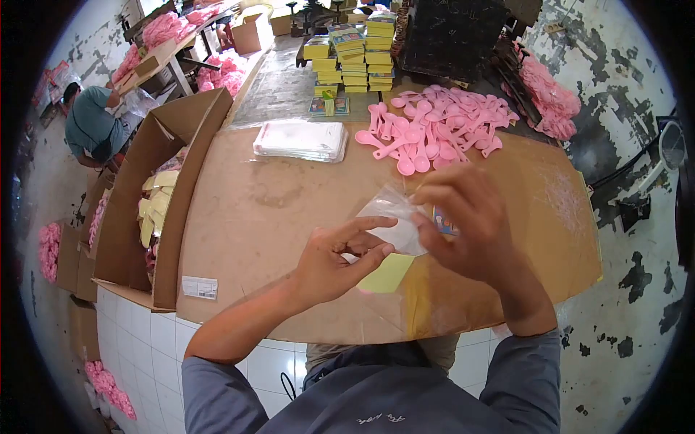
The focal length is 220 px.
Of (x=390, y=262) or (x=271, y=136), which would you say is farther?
(x=271, y=136)

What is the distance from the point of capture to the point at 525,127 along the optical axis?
542mm

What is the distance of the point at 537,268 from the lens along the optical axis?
0.377 metres

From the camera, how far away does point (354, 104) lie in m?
0.525

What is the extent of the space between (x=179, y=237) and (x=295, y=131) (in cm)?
33.7

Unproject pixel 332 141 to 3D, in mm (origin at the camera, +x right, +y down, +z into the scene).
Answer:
(-41, -145, 420)

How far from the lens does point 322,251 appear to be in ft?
0.771

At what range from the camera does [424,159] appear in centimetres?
43.0

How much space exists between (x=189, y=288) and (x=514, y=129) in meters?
0.943

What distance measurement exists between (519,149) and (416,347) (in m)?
0.596

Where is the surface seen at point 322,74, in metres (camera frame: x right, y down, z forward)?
(-0.079, -0.355, 0.479)

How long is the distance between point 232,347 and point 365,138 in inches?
18.18

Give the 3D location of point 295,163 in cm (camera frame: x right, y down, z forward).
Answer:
(-11.8, -10.6, 43.8)

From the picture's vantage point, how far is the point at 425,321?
0.335 m

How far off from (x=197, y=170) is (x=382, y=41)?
0.512 meters

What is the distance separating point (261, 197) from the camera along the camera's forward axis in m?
0.405

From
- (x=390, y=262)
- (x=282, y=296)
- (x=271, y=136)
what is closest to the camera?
(x=282, y=296)

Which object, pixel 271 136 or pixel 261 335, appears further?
pixel 271 136

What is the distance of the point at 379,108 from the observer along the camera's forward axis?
49.4cm

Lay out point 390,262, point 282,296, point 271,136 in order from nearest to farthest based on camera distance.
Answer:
point 282,296, point 390,262, point 271,136

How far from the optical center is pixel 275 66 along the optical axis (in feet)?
1.978

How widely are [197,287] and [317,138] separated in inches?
14.88
